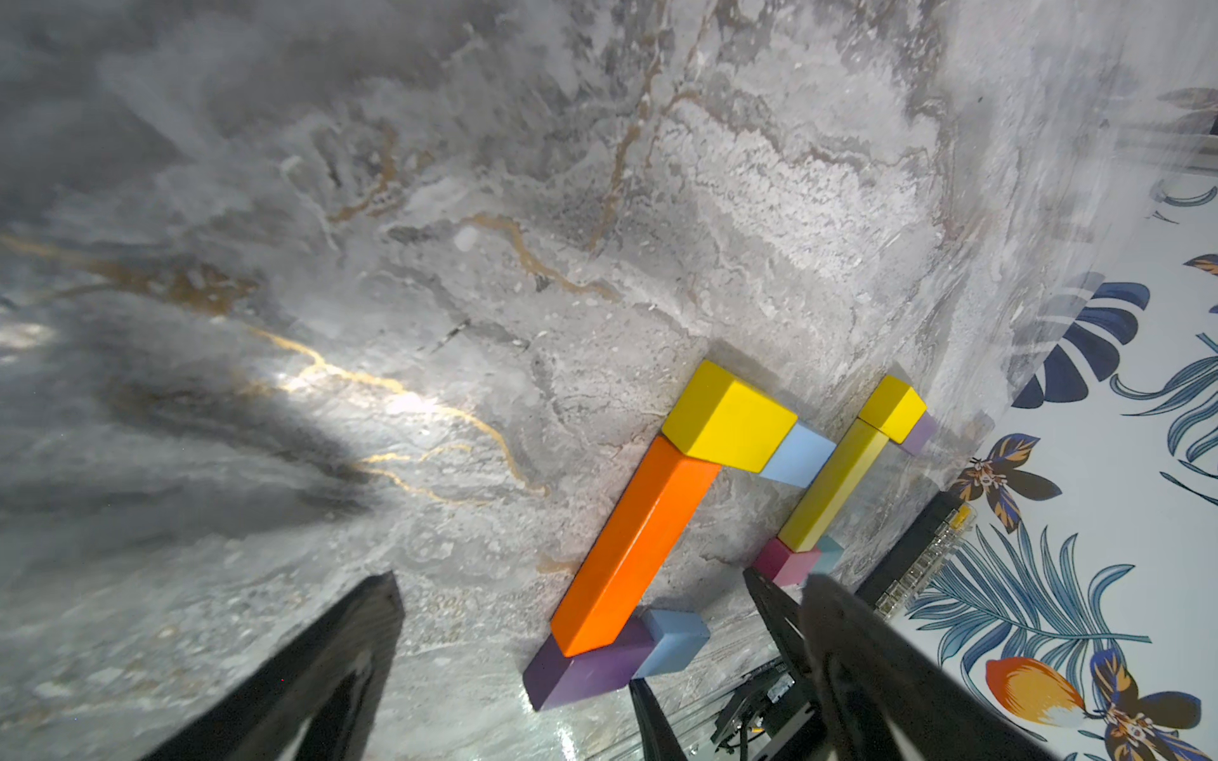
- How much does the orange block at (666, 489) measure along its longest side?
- That's around 9.0 cm.
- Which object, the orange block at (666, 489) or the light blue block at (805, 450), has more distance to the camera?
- It would be the light blue block.
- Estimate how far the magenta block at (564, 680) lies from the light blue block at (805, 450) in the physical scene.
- Around 14.2 cm.
